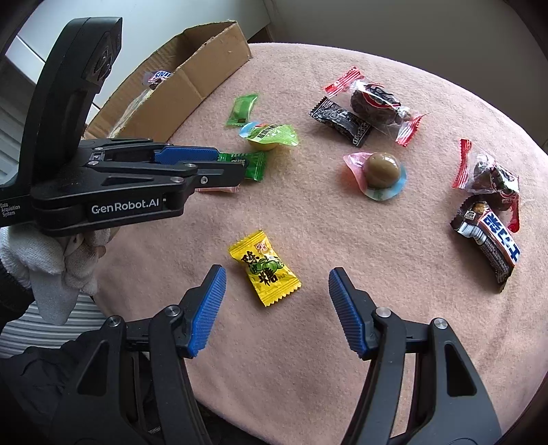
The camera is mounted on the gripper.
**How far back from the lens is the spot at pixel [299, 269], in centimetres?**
around 13.8cm

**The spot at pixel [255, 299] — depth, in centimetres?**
around 13.9cm

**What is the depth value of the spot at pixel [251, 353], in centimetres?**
around 12.7cm

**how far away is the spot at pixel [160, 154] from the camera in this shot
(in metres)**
around 0.143m

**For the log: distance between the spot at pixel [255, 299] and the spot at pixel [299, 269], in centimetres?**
around 3.8cm

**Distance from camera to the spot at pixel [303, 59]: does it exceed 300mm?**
no

